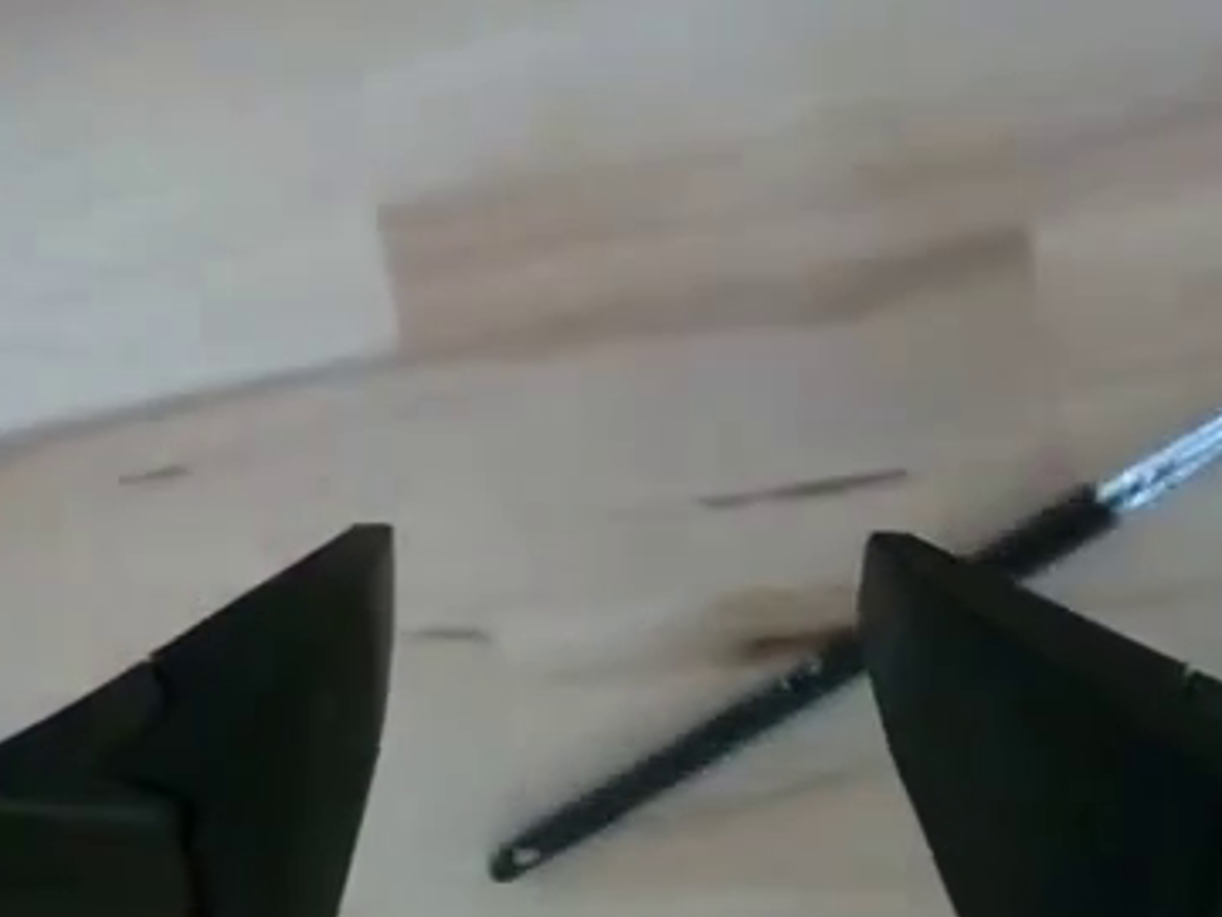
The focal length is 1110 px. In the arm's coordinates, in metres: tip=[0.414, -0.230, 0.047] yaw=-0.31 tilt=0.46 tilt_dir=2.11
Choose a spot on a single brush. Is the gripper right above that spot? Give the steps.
Single brush: at (755, 714)
Going straight down, the gripper lands at: (732, 493)
Error right in the picture ≈ 0.004 m
Error up in the picture ≈ -0.032 m
Picture right, in the arm's axes = (cos(yaw), sin(yaw)) = (cos(-0.31), sin(-0.31)) = (0.952, -0.305)
Picture up, in the arm's axes = (-sin(yaw), cos(yaw)) = (0.305, 0.952)
Move = error right × picture right + error up × picture up = 0.004 × (0.952, -0.305) + (-0.032) × (0.305, 0.952) = (-0.006, -0.032) m
New position = tip + move = (0.414, -0.230) + (-0.006, -0.032) = (0.408, -0.262) m
Distance to move = √((-0.006)² + (-0.032)²) = 0.033 m
Lined up (within 0.02 m)? 0.033 ≥ 0.02, so no
